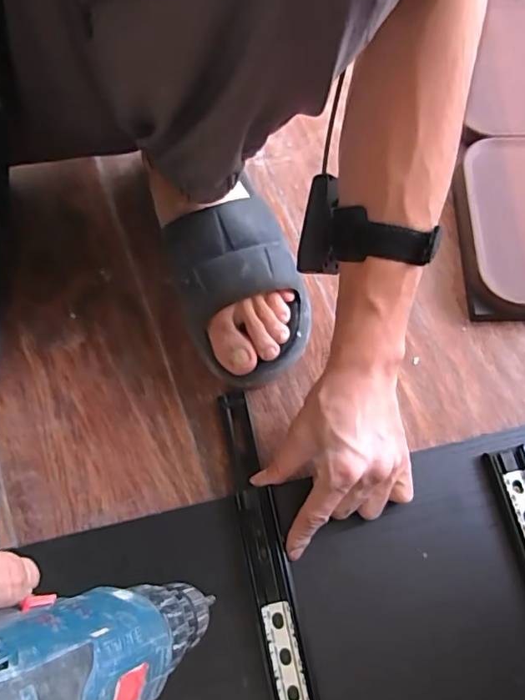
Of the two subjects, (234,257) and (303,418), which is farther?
(234,257)

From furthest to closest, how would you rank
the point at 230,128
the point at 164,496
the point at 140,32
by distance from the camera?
the point at 164,496, the point at 230,128, the point at 140,32

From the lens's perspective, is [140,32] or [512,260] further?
[512,260]

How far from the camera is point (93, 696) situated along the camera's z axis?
170 mm

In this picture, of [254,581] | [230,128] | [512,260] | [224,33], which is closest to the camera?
[224,33]

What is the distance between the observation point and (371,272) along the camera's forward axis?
1.150ft

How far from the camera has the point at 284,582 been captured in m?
0.374

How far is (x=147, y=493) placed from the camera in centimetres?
44.1

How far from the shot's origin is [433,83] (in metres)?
0.309

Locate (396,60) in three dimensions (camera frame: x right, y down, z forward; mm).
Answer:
(77, -163, 309)

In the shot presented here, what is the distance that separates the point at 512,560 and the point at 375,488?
0.425ft

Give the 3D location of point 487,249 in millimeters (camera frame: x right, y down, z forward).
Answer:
(216, -94, 492)

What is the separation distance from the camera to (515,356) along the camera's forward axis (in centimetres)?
47.4

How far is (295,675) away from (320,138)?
519mm

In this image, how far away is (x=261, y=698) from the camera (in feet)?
1.144

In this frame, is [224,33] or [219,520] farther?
[219,520]

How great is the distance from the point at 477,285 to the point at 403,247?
7.15 inches

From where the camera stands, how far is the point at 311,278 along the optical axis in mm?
522

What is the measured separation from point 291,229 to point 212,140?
0.842 ft

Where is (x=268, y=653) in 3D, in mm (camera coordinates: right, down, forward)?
(4, 223, 353)

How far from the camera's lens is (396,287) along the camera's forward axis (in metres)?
0.354

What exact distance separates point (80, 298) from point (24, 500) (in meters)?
0.196

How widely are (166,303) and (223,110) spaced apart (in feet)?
0.868
